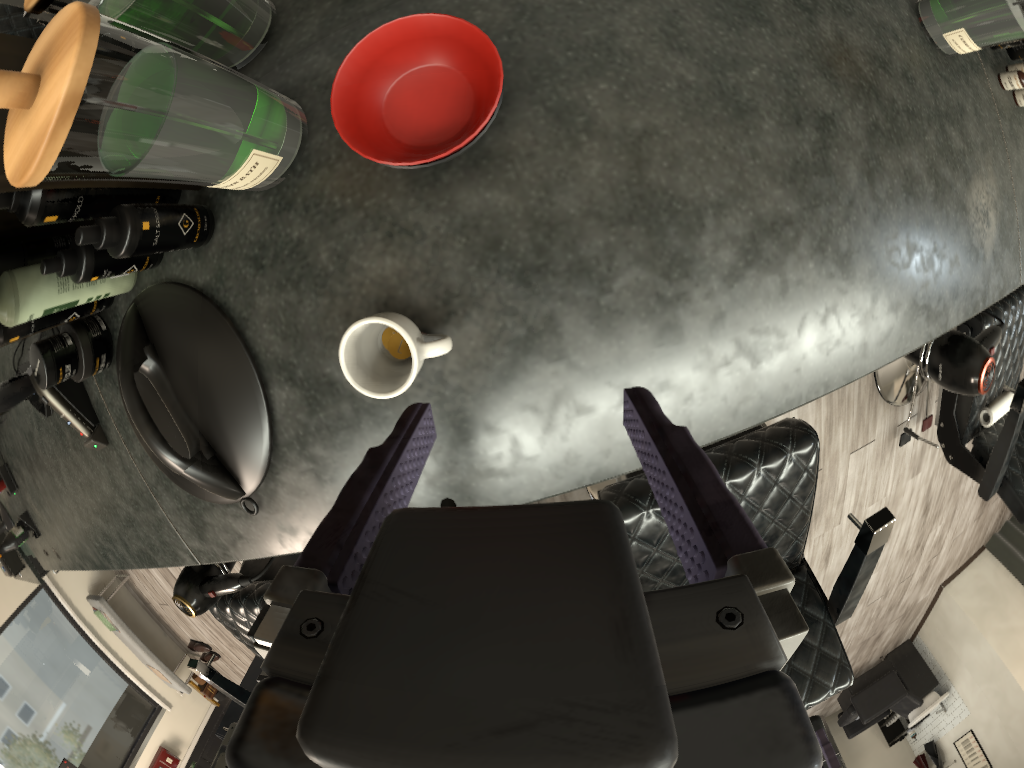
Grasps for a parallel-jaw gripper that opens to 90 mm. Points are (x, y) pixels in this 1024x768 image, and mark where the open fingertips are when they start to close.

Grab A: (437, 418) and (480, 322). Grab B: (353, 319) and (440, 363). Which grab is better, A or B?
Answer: B

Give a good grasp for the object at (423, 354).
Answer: [[358, 306], [427, 384]]

